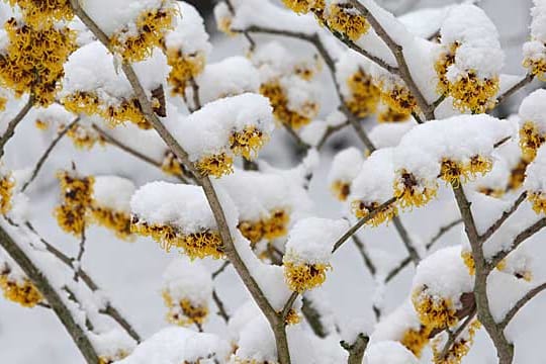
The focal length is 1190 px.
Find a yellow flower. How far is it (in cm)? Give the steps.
Position in the image: (144, 33)
Endpoints: (119, 54), (174, 7)
Apparent size = √((174 - 119)² + (54 - 7)²) = 72 px
Real size ≈ 4.4 cm
Distance from the camera = focal length × real size / apparent size = 1190 × 4.4 / 72 = 72.7 cm
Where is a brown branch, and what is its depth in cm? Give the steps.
Position in the image: (49, 153)
Endpoints: (21, 191), (76, 117)
Apparent size = √((76 - 21)² + (191 - 117)²) = 92 px
Real size ≈ 8.9 cm
Distance from the camera = focal length × real size / apparent size = 1190 × 8.9 / 92 = 115.1 cm
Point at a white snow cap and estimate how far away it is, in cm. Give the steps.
Position in the image: (106, 75)
Endpoints: (65, 73), (168, 73)
Apparent size = 168 - 65 = 103 px
Real size ≈ 6.9 cm
Distance from the camera = focal length × real size / apparent size = 1190 × 6.9 / 103 = 79.7 cm
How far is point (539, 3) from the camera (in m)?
0.843
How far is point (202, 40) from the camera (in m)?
1.132
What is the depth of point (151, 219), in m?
0.792
